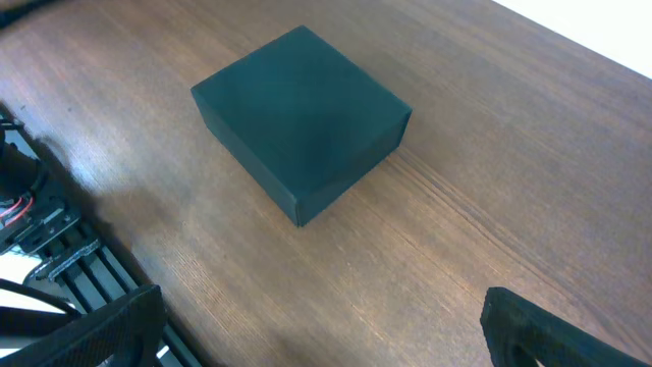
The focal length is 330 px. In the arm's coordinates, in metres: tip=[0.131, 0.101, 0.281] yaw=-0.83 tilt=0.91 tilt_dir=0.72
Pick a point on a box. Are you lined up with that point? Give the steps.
Box: at (307, 120)
Where the gripper would land if lowered vertically: (318, 340)
Offset right in the image ≈ -0.016 m
Offset up in the image ≈ 0.229 m
Image right, in the arm's axes = (cos(yaw), sin(yaw)) = (cos(-0.83), sin(-0.83)) = (0.675, -0.738)
Image up, in the arm's axes = (-sin(yaw), cos(yaw)) = (0.738, 0.675)
Move = offset right × image right + offset up × image up = -0.016 × (0.675, -0.738) + 0.229 × (0.738, 0.675) = (0.158, 0.166) m
Target = tip + move = (0.131, 0.101) + (0.158, 0.166) = (0.289, 0.267) m
Distance to move = √(0.158² + 0.166²) = 0.229 m
Lined up (within 0.02 m)? 0.229 ≥ 0.02, so no
